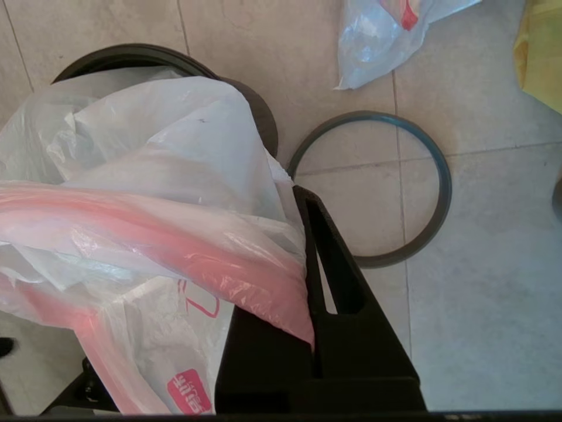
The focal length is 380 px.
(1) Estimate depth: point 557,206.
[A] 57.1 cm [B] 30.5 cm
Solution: [A] 57.1 cm
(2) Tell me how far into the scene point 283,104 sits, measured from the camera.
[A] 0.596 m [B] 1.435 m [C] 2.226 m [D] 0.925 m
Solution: [A] 0.596 m
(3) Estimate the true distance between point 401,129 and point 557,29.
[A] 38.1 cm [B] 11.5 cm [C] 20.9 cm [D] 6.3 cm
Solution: [C] 20.9 cm
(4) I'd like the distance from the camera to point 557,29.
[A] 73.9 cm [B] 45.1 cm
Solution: [B] 45.1 cm
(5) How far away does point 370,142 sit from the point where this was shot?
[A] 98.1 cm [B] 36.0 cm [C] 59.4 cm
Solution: [C] 59.4 cm
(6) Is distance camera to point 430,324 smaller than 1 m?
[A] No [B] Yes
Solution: [B] Yes
